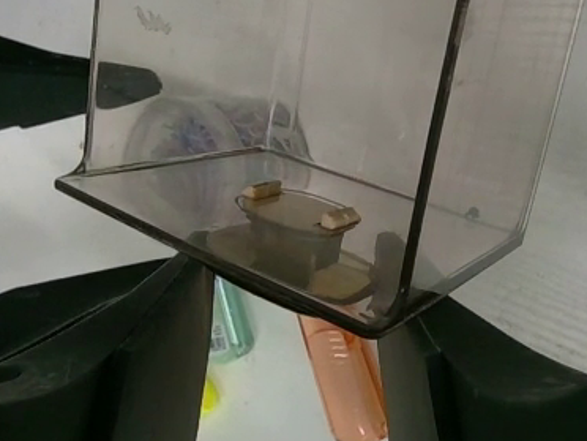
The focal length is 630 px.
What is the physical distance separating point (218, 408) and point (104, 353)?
0.25m

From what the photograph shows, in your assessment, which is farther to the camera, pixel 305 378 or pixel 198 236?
pixel 305 378

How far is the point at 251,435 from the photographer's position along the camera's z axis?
0.31 m

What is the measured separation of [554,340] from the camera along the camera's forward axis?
0.21 m

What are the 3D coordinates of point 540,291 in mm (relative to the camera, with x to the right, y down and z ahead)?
(85, 24, 214)

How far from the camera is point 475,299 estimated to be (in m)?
0.23

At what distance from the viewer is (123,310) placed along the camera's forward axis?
0.337 ft

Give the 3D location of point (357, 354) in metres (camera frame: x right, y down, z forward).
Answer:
(0.026, 0.054, 0.254)

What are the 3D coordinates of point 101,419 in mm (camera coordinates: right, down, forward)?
(-23, 24, 78)

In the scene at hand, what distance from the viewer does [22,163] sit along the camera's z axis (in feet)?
1.27

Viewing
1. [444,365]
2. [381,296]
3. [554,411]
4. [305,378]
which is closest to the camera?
[554,411]

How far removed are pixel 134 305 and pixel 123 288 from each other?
13mm

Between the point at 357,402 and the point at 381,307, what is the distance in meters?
0.16

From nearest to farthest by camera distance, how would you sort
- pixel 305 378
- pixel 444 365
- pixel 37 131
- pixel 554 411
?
1. pixel 554 411
2. pixel 444 365
3. pixel 305 378
4. pixel 37 131

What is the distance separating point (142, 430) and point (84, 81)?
0.16m

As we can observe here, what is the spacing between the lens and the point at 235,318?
0.29 metres

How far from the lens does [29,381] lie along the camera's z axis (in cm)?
7.3

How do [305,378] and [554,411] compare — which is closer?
[554,411]

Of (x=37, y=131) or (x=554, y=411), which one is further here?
(x=37, y=131)

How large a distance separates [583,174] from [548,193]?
0.042 ft

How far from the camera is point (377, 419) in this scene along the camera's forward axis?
0.828ft

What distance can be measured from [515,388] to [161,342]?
6.0cm

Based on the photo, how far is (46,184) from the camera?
14.85 inches
